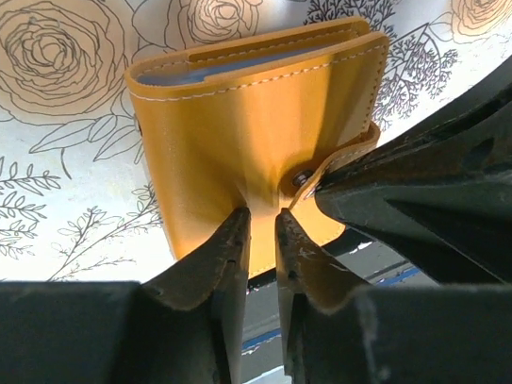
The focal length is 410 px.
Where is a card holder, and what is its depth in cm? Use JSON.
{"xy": [253, 105], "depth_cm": 11.0}
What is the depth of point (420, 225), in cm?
11.5
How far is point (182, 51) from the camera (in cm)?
11.0
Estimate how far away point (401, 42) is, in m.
0.144
